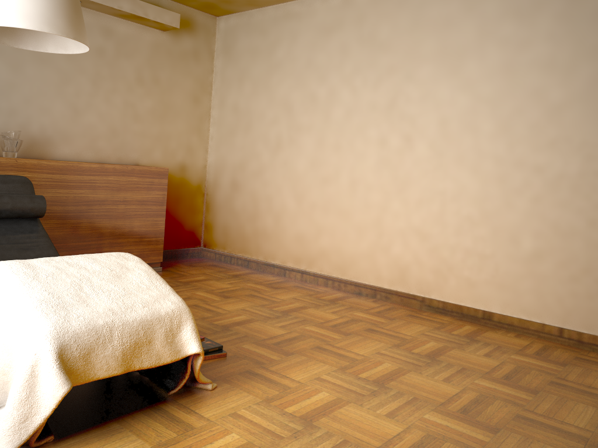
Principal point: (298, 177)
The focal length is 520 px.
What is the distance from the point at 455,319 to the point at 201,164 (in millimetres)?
2910

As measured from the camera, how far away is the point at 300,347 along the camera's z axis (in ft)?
9.02

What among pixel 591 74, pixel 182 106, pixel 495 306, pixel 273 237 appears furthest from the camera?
pixel 182 106

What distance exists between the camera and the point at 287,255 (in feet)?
15.0

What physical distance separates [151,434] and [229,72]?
3911 millimetres

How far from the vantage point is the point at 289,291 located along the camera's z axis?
4011 mm

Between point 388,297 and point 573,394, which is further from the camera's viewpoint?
point 388,297

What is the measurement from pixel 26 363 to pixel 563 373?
247 cm

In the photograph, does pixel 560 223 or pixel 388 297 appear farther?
pixel 388 297

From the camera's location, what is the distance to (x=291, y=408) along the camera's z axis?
2033 millimetres

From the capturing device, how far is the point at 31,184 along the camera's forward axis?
3.03 metres

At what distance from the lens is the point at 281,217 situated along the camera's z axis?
4.64m

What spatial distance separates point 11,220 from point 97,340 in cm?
145

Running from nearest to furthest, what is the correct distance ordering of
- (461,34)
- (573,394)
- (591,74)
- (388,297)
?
(573,394) → (591,74) → (461,34) → (388,297)

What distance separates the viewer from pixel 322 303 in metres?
3.72

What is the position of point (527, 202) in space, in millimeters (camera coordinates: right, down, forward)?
(1461, 157, 3296)

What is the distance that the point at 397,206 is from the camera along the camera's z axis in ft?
12.8

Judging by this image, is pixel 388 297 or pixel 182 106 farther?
pixel 182 106

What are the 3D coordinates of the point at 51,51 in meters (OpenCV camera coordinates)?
(-1.16, -0.59, 2.42)

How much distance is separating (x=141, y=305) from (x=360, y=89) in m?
2.73

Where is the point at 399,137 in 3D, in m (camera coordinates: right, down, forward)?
(0.76, -0.31, 3.91)

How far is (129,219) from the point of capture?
4.18 meters

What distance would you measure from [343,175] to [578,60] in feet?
6.10
